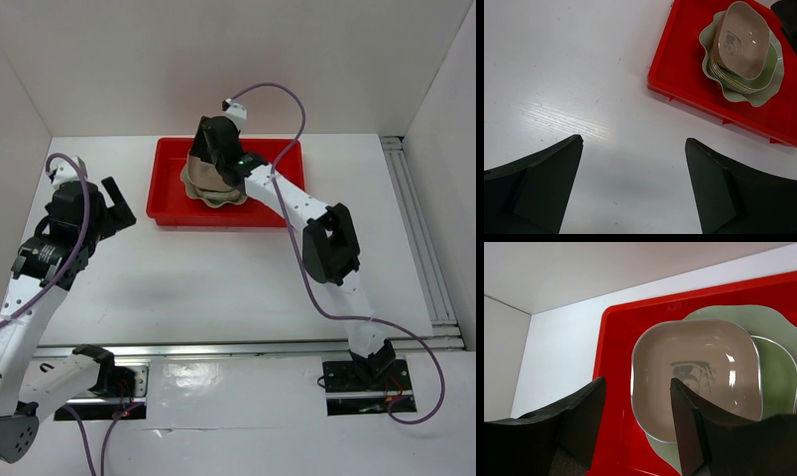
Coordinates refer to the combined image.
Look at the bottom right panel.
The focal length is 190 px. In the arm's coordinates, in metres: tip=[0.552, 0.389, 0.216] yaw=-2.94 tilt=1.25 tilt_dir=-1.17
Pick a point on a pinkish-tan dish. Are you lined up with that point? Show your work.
Pinkish-tan dish: at (694, 374)
Where the gripper would land if lowered straight down: (700, 402)
Offset right in the image ≈ 0.017 m, ignoring height (the point only appears left of the landing spot because of the viewpoint)
Offset up in the image ≈ 0.026 m
Image right, in the arm's axes = (cos(yaw), sin(yaw)) = (cos(-2.94), sin(-2.94)) = (-0.980, -0.200)
Image up, in the arm's axes = (-sin(yaw), cos(yaw)) = (0.200, -0.980)
Move = offset right × image right + offset up × image up = 0.017 × (-0.980, -0.200) + 0.026 × (0.200, -0.980) = (-0.011, -0.029) m
Goal = tip + move = (0.552, 0.389) + (-0.011, -0.029) = (0.541, 0.360) m
Distance to move = √((-0.011)² + (-0.029)²) = 0.031 m
Lined up (within 0.02 m)? 0.031 ≥ 0.02, so no
